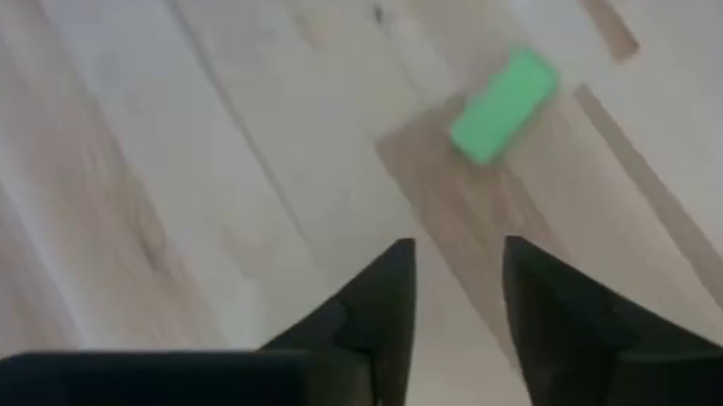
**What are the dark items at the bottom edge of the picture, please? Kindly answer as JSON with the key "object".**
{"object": "gripper fingers"}

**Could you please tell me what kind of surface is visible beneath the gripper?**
It is a light wood-look surface with a plank pattern and some darker brown patches.

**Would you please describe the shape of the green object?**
The green object is a rectangular block with slightly rounded corners.

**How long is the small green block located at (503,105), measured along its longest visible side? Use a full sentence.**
At its longest, the small green block located at (503,105) measures roughly 5.7 cm.

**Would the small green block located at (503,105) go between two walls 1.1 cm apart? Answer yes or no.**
no

